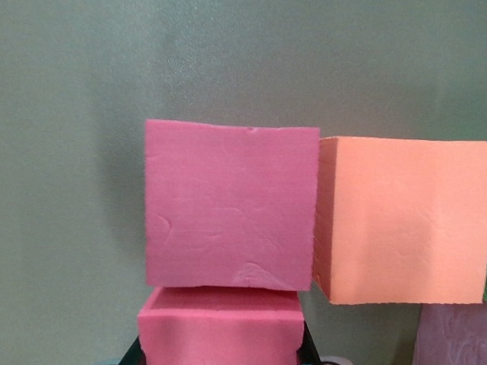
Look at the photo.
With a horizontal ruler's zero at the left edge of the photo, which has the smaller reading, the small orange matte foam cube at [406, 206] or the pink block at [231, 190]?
the pink block

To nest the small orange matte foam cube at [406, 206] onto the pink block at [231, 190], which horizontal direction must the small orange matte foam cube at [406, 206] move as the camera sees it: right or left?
left

